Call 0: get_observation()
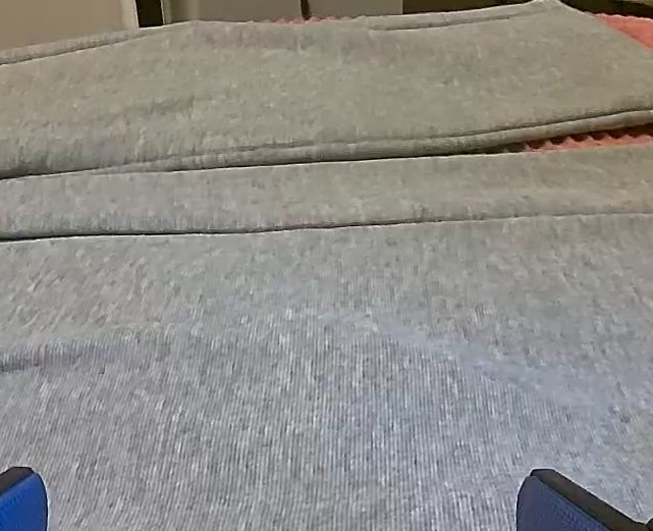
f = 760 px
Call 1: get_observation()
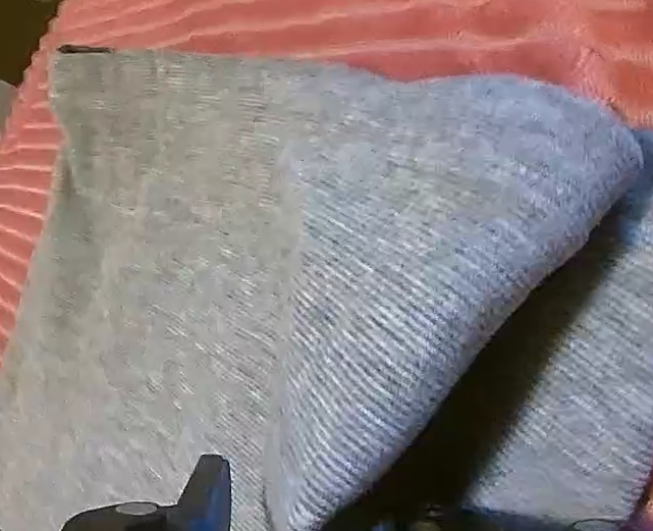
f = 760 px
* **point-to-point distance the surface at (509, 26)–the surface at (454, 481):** 10 centimeters.
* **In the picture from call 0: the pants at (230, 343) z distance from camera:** 25 centimeters.
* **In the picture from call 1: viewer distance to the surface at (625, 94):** 14 centimeters.
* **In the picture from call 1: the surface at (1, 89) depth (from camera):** 135 centimeters.
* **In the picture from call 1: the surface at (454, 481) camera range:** 12 centimeters.
